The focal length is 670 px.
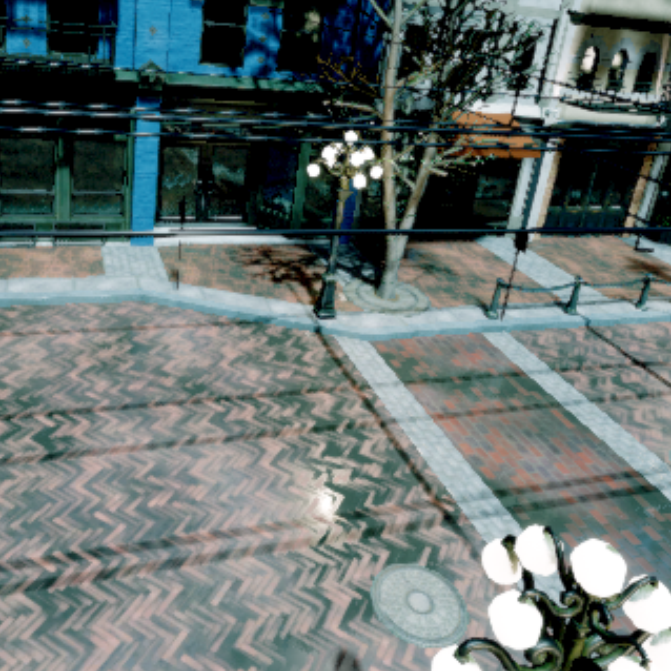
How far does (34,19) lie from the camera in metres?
12.1

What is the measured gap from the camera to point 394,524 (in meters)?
9.18

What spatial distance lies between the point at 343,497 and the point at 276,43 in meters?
9.92

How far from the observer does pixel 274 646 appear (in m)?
7.43

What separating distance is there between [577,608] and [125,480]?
650 centimetres

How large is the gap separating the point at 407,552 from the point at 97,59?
10660 millimetres

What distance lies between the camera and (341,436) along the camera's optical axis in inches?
415

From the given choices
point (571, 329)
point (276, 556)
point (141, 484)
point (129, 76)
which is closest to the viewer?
point (276, 556)

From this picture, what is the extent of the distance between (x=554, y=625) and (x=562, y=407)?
864 cm

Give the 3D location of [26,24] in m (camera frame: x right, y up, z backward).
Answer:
(-6.23, 6.22, -12.07)

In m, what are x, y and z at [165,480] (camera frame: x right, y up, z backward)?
(-2.26, -1.81, -9.09)

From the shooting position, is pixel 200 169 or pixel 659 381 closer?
pixel 659 381

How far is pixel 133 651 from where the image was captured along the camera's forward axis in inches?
279

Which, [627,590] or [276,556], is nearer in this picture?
[627,590]

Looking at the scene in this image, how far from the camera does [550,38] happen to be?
16.9 meters

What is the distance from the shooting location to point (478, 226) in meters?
18.9

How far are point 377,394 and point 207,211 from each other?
292 inches

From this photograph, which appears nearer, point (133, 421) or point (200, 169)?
point (133, 421)

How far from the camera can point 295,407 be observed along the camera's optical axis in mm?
10979

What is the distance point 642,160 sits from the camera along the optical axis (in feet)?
65.1

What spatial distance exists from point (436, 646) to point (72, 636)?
3.67m

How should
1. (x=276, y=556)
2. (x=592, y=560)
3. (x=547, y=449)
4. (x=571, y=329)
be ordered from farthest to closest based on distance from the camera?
(x=571, y=329) > (x=547, y=449) > (x=276, y=556) > (x=592, y=560)

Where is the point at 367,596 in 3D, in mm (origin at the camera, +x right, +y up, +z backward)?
(281, -2756, -8179)
